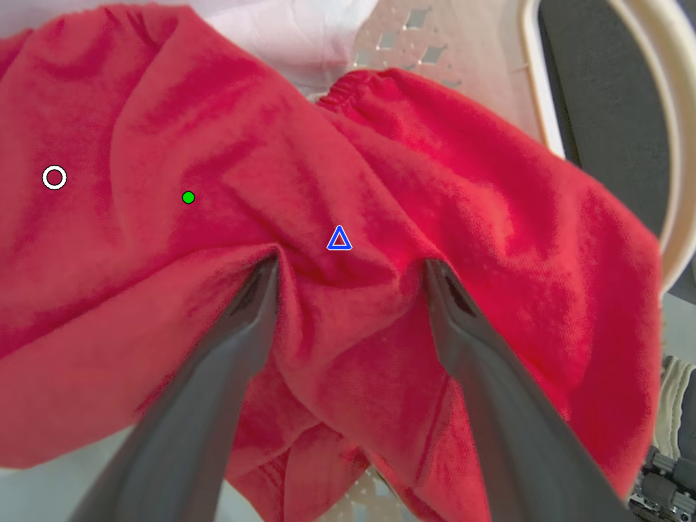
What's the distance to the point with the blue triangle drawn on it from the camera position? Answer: approximately 9.9 cm
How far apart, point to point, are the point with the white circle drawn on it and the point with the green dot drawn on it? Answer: approximately 3.7 cm
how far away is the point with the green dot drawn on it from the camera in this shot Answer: approximately 9.8 cm
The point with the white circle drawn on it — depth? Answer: approximately 9.4 cm
